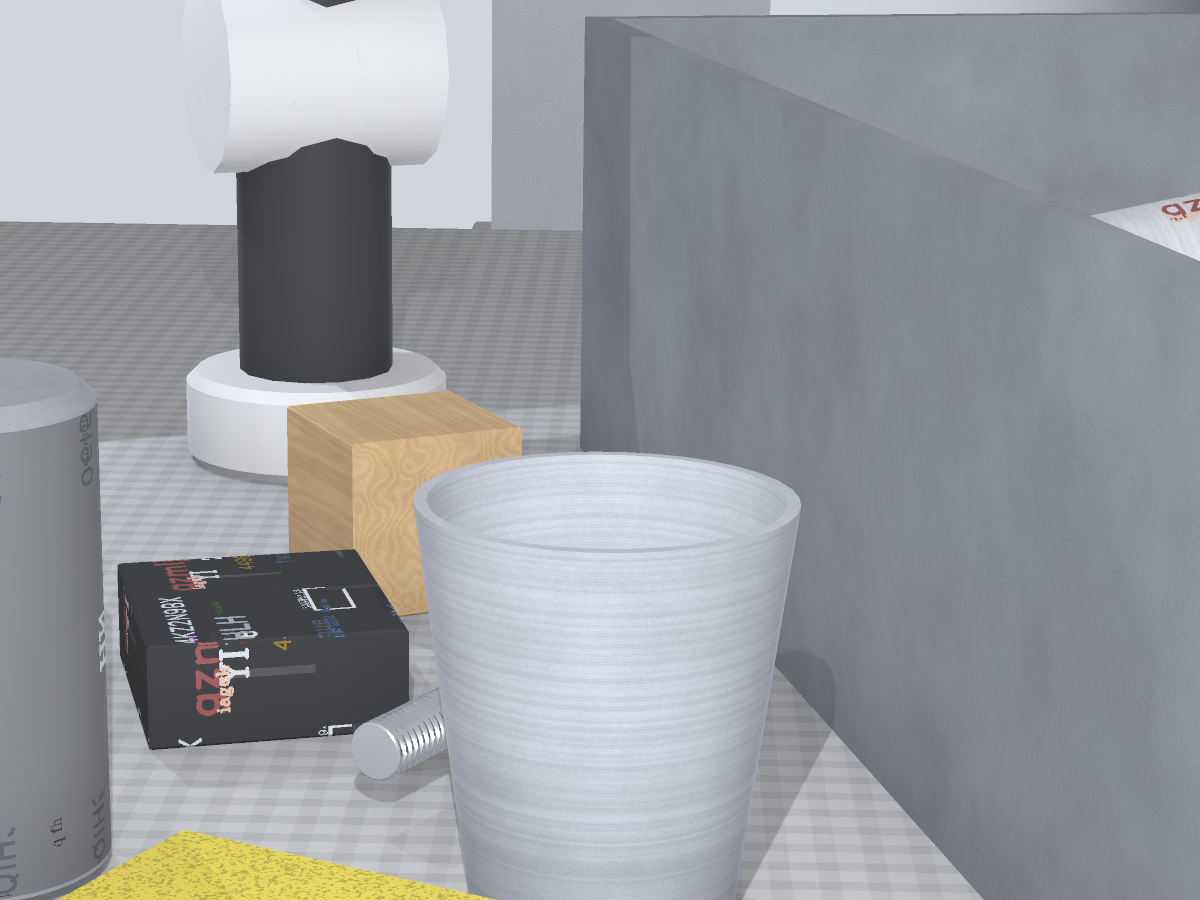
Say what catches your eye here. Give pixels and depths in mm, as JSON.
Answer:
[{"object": "box", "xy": [259, 647], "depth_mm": 762}]

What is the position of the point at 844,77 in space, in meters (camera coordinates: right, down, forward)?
(0.095, -0.145, 1.080)

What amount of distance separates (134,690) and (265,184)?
11.53 inches

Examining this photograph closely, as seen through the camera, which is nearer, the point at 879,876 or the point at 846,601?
the point at 879,876

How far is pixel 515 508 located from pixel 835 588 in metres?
0.138

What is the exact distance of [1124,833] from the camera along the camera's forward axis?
22.98 inches

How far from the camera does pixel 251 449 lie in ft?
3.408

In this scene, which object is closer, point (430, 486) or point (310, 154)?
point (430, 486)

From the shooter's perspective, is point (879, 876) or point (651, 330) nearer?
point (879, 876)

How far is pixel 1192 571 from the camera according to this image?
545 mm

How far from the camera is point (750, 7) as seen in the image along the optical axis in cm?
215.0

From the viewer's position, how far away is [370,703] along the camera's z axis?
2.541ft

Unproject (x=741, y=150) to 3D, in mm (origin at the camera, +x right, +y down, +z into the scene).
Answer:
(44, -92, 852)

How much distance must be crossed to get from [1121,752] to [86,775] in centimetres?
24.5

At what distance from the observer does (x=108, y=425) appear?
1.128m

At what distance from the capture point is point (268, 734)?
769 mm

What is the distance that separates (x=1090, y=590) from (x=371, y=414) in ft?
1.167

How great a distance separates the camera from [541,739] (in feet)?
2.012
